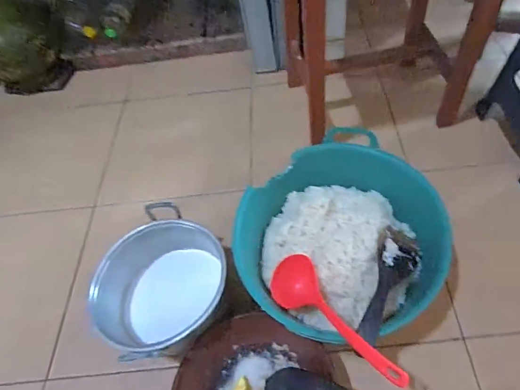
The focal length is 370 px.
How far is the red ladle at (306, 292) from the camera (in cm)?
55.8
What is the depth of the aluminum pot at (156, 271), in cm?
69.0
